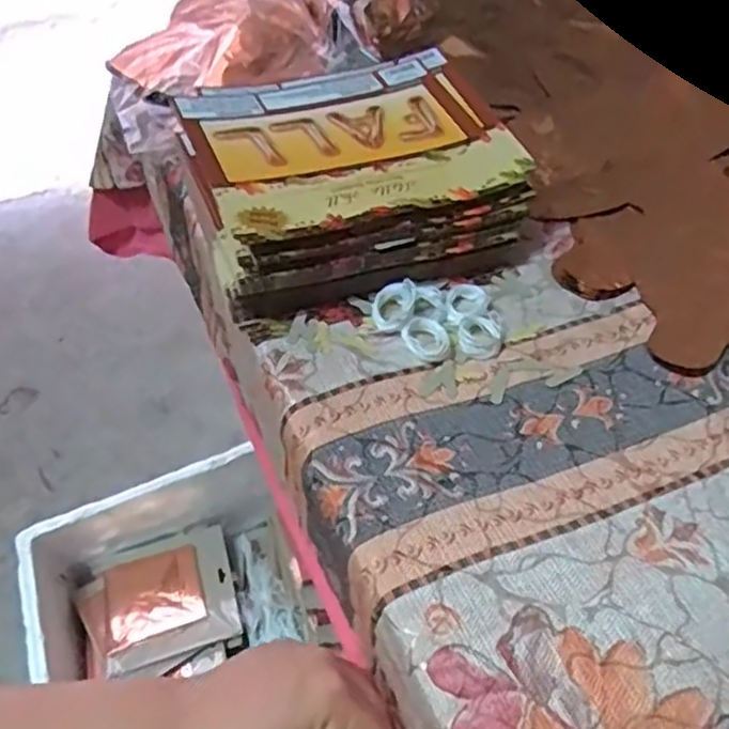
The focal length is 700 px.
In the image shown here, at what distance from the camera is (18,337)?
1.411m

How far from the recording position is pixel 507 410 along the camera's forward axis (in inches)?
16.32

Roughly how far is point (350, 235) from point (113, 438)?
0.988m

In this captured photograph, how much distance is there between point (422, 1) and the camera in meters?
0.638

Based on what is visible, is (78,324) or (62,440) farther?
(78,324)

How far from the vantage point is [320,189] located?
0.440m

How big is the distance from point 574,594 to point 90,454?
1.088 metres

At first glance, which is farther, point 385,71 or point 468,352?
point 385,71

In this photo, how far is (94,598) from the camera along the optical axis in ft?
2.982

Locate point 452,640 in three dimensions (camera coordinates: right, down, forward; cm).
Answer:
(4.1, 12.8, 32.6)

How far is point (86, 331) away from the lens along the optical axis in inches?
55.70

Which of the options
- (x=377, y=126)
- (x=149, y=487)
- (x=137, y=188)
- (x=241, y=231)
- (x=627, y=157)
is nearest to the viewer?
(x=241, y=231)

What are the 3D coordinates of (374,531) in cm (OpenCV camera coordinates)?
(0.5, 8.6, 36.0)

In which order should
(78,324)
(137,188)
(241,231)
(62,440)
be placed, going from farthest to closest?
(78,324)
(62,440)
(137,188)
(241,231)

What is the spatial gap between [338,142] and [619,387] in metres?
0.244

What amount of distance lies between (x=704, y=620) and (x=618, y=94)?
0.459 m

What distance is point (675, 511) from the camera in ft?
1.231

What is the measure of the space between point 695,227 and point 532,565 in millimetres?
301

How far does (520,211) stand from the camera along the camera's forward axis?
18.18 inches

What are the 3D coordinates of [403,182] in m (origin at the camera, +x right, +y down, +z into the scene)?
(0.025, -0.117, 0.452)

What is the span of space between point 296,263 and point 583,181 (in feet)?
0.833

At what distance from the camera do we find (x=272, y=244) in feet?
1.337

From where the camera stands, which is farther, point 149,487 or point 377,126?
point 149,487
